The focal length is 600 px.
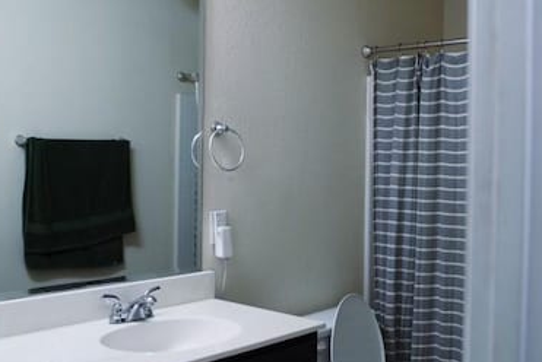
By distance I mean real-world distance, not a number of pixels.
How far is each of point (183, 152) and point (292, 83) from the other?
0.65m

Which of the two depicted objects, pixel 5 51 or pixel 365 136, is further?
pixel 365 136

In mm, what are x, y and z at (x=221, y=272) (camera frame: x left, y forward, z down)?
(191, 2390, 357)

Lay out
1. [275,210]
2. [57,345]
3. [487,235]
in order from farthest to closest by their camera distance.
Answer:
[275,210] → [57,345] → [487,235]

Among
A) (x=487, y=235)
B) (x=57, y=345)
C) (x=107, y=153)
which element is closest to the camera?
(x=487, y=235)

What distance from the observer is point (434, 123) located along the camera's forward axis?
2.74 meters

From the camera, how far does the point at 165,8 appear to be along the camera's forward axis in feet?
7.34

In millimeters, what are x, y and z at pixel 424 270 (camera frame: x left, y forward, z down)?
(-716, 2750, 420)

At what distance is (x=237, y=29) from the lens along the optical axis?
241cm

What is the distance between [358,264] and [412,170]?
57 centimetres

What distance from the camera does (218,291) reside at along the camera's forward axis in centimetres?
239

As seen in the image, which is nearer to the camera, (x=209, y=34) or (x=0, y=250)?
(x=0, y=250)

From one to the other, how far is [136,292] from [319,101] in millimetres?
1214

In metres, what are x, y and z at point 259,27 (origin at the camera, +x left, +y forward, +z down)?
(0.05, 2.49, -0.64)

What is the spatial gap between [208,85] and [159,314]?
860mm

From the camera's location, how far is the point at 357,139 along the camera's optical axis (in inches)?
118

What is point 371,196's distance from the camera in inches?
119

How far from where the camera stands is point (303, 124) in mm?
2712

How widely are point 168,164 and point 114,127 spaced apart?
0.24 m

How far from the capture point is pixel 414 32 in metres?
3.31

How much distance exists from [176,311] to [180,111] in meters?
0.72

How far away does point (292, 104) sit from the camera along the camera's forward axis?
2.65m

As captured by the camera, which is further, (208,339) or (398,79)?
(398,79)
